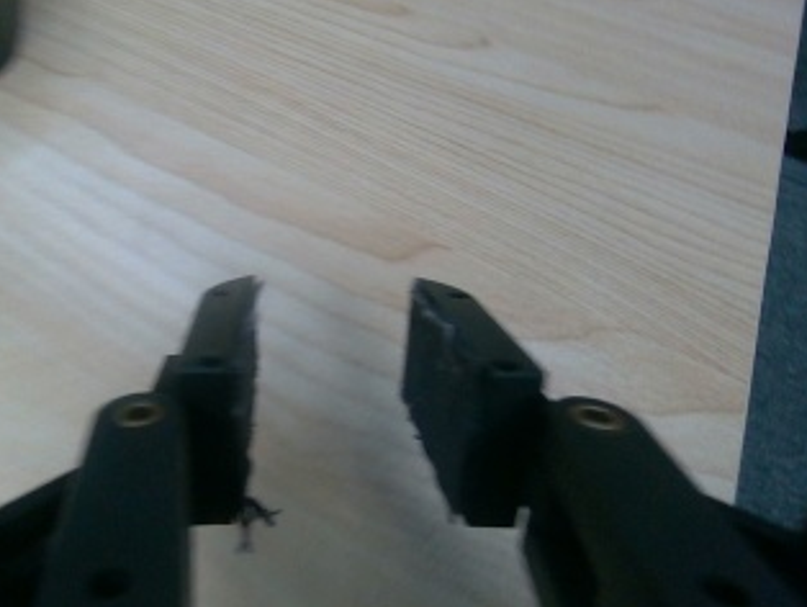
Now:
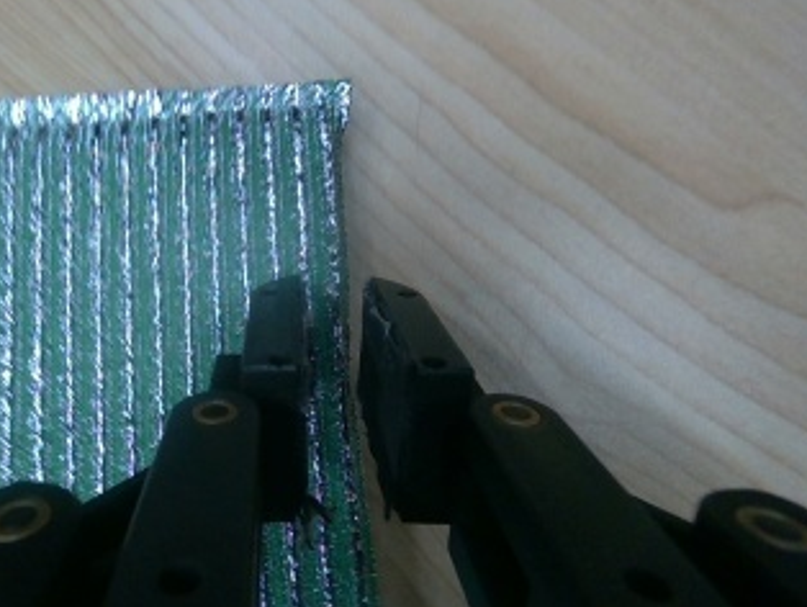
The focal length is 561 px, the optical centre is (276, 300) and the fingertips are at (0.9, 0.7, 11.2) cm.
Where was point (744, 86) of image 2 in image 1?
[386, 174]
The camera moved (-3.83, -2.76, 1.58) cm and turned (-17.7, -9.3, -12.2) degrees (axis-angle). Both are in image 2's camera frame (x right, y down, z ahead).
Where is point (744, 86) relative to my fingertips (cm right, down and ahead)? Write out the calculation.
Same point in image 1: (386, 174)
Lens distortion: small
Without the rotation = (386, 174) rotated by (17.7, 9.3, 12.2) degrees = (555, 3)
Shift in x = 555 - 744 = -189 px
Pixels from centre = 555 - 276 = 279 px
Depth = (focal length * move right - pixels from centre * move ahead) / shift = (561 * (-3.83) - 279 * 1.58) / (-189) = (-2148.63 - 440.82) / (-189) = -2589.45 / (-189) = 13.7 cm
Right of the camera = (x - centre x) * depth / focal length = (744 - 276) * 13.7 / 561 = 11.4 cm
Down from the camera = (y - centre y) * depth / focal length = (86 - 300) * 13.7 / 561 = -5.2 cm
Offset = (right, down, depth) - fingertips = (11.4, -5.2, 13.7) - (0.9, 0.7, 11.2) = (10.5, -5.9, 2.5) cm
Would closing now pinch that exact spot? no
